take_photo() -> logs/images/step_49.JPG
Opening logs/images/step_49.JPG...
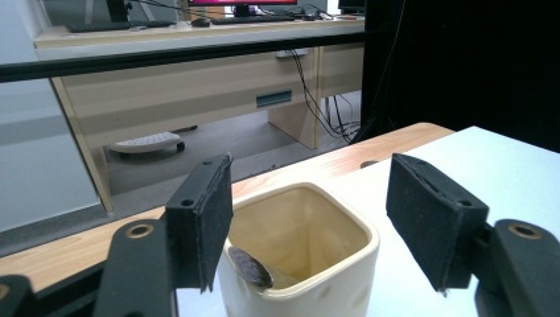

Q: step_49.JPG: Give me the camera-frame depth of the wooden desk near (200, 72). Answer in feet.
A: 4.2 ft.
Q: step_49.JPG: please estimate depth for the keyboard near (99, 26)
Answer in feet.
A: 4.0 ft.
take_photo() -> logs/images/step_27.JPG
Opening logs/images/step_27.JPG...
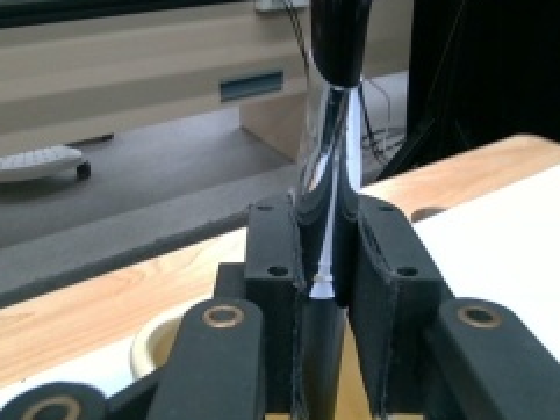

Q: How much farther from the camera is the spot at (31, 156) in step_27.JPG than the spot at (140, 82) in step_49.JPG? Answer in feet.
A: 1.6 ft.
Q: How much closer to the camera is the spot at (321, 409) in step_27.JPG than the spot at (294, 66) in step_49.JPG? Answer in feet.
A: 4.6 ft.
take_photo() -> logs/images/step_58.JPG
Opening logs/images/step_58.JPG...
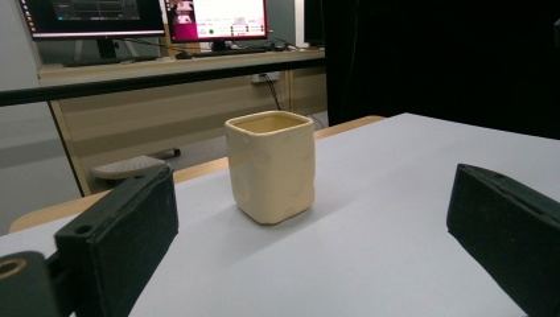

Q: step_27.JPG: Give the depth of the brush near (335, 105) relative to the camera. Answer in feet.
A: 0.3 ft.
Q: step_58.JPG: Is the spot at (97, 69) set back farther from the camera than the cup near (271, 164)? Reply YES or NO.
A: YES.
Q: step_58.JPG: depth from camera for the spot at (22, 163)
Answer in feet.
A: 3.7 ft.
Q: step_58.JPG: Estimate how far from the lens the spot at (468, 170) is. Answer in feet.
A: 0.3 ft.
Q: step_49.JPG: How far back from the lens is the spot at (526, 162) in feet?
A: 1.4 ft.
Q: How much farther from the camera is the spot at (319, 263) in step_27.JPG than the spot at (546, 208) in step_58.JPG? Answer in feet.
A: 0.1 ft.
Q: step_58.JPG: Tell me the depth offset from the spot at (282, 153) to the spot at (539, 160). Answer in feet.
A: 0.5 ft.
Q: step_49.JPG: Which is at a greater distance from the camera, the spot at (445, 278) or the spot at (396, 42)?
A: The spot at (396, 42).
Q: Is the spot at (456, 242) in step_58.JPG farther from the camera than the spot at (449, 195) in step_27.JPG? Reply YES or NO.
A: NO.
